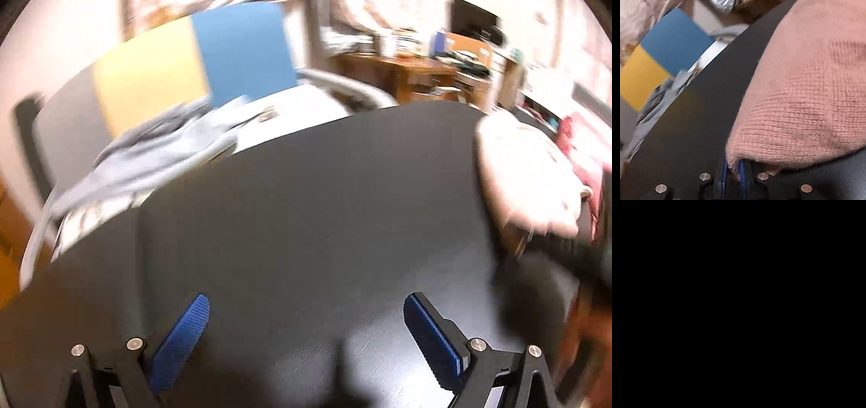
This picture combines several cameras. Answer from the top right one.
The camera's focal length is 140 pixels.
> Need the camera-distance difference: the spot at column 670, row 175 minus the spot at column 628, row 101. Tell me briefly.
Something like -60cm.
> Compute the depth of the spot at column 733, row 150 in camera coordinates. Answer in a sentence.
The depth is 10cm.
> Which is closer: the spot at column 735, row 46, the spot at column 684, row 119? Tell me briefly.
Going with the spot at column 684, row 119.
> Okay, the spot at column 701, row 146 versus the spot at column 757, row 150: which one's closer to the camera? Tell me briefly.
the spot at column 757, row 150
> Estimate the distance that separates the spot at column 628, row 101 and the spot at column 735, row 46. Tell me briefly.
Just about 93cm.
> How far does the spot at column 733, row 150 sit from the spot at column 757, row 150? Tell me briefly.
~2cm
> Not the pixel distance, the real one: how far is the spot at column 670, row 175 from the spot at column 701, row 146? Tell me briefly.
9cm
